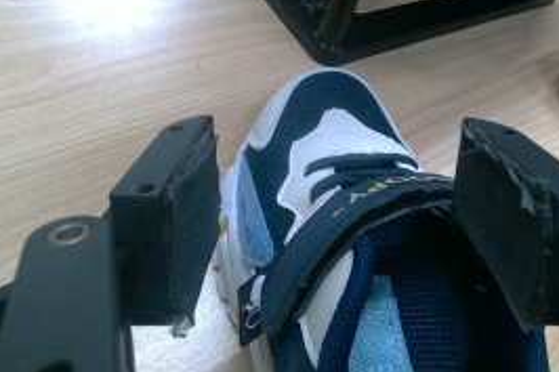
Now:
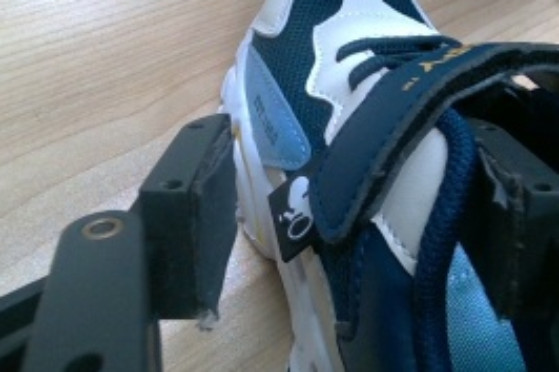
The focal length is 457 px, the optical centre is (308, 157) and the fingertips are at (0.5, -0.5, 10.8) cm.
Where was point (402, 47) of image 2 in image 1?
[363, 163]
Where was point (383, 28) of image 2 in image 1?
[351, 144]
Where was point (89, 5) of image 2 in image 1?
[120, 110]
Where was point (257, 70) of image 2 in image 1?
[245, 176]
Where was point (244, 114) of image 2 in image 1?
[233, 213]
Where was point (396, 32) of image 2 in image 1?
[361, 149]
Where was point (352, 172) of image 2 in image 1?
[288, 280]
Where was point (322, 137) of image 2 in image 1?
[283, 242]
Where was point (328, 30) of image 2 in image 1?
[304, 146]
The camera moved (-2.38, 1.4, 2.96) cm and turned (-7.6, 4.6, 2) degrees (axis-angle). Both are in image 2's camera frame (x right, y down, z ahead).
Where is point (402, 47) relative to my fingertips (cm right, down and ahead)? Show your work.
Same point in image 1: (363, 163)
Lens distortion: small
Corrected for the turn = (363, 163) rotated by (7.6, -4.6, -2) degrees = (325, 101)
Disparity in x = 325 - 402 = -77 px
Pixels from centre = 325 - 308 = 17 px
Depth = (focal length · move right - pixels from centre · move ahead) / disparity = (457 · (-2.38) - 17 · 2.96) / (-77) = (-1087.66 - 50.32) / (-77) = -1137.98 / (-77) = 14.8 cm
Right of the camera = (x - centre x) · depth / focal length = (402 - 308) · 14.8 / 457 = 3.0 cm
Down from the camera = (y - centre y) · depth / focal length = (47 - 157) · 14.8 / 457 = -3.6 cm
Offset = (right, down, depth) - fingertips = (3.0, -3.6, 14.8) - (0.5, -0.5, 10.8) = (2.5, -3.1, 4.0) cm
Would the fingertips close on that exact spot? no
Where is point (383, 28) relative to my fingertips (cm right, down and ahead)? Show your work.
Same point in image 1: (351, 144)
Lens distortion: small
Corrected for the turn = (351, 144) rotated by (7.6, -4.6, -2) degrees = (313, 82)
Disparity in x = 313 - 383 = -70 px
Pixels from centre = 313 - 308 = 5 px
Depth = (focal length · move right - pixels from centre · move ahead) / disparity = (457 · (-2.38) - 5 · 2.96) / (-70) = (-1087.66 - 14.8) / (-70) = -1102.46 / (-70) = 15.7 cm
Right of the camera = (x - centre x) · depth / focal length = (383 - 308) · 15.7 / 457 = 2.6 cm
Down from the camera = (y - centre y) · depth / focal length = (28 - 157) · 15.7 / 457 = -4.4 cm
Offset = (right, down, depth) - fingertips = (2.6, -4.4, 15.7) - (0.5, -0.5, 10.8) = (2.1, -3.9, 4.9) cm
Would the fingertips close on that exact spot? no
